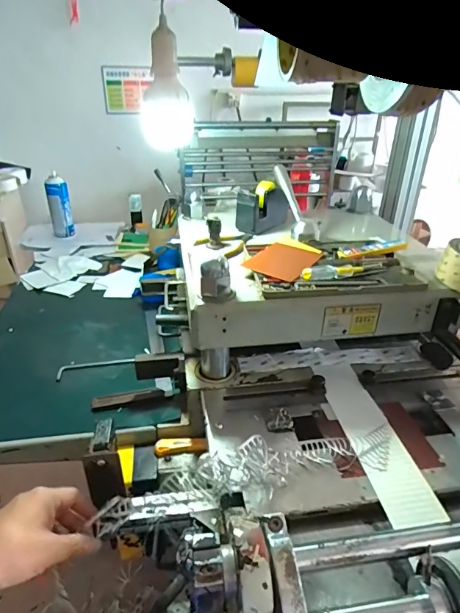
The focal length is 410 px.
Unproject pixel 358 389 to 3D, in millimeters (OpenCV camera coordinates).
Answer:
(193, 124, 612)

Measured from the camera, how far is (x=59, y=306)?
39.92 inches

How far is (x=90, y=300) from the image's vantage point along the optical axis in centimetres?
104.0

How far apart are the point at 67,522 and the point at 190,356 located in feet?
1.00

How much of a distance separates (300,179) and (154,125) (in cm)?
71.7

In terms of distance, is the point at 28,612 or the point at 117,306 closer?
the point at 117,306

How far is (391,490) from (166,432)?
34.0 cm

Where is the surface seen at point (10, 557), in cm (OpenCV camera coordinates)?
(-19.1, 21.9, 35.6)

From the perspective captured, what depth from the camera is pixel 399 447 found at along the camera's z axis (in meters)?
0.52

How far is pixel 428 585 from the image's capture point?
346mm

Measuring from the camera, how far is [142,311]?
0.98m

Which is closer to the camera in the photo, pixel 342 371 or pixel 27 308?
pixel 342 371

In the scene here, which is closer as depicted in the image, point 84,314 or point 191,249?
point 191,249

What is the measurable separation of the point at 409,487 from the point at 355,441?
7.8 centimetres

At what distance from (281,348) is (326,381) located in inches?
4.09

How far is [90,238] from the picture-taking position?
140.3 centimetres

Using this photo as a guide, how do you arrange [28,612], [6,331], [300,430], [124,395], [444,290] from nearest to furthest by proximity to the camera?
[300,430], [444,290], [124,395], [6,331], [28,612]

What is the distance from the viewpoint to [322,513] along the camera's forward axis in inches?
17.70

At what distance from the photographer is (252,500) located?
455 mm

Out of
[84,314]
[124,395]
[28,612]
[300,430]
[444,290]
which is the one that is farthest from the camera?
[28,612]

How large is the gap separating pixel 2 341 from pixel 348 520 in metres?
0.75

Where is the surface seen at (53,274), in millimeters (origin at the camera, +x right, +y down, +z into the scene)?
(-487, -88, 1126)

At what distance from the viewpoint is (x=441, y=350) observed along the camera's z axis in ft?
2.02
